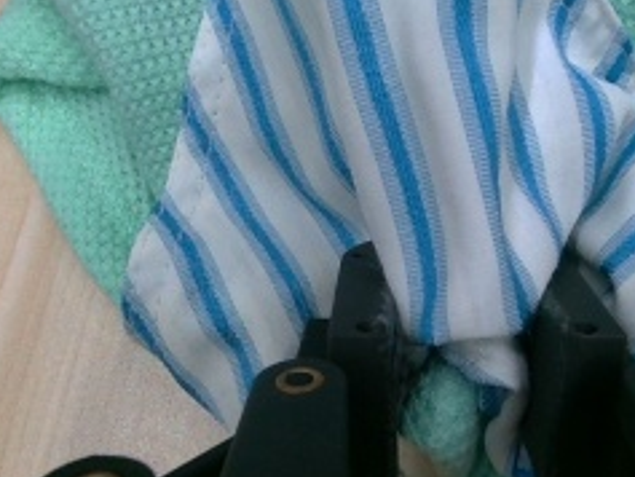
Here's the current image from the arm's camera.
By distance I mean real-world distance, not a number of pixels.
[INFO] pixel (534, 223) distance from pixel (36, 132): 9.1 centimeters
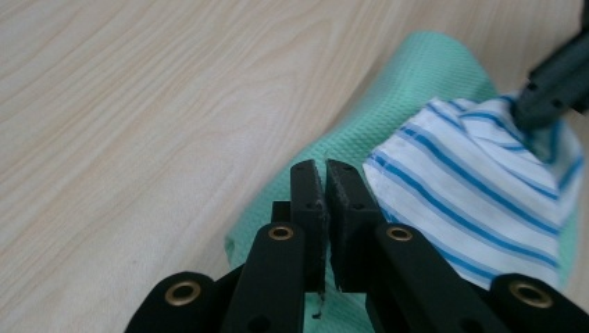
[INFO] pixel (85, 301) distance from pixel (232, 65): 13.9 centimeters
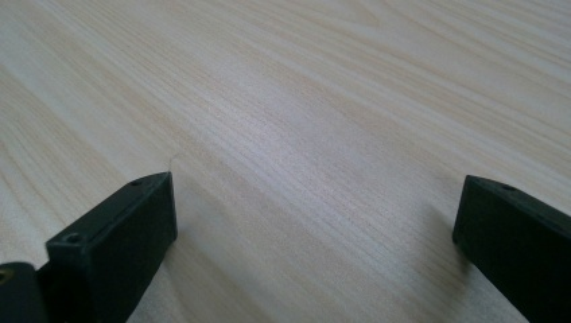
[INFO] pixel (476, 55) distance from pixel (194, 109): 13.0 centimeters
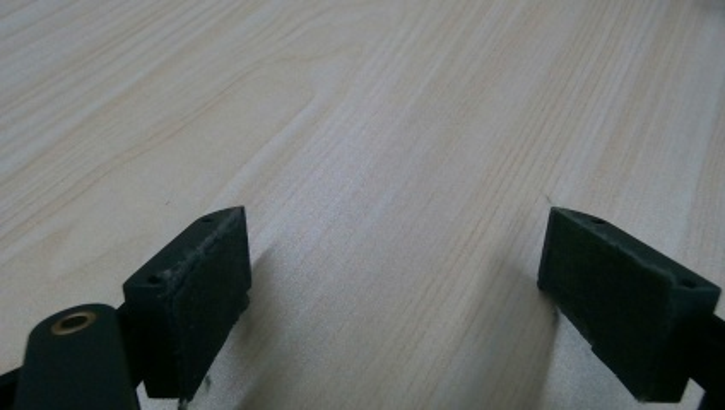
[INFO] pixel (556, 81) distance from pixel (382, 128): 7.1 centimeters
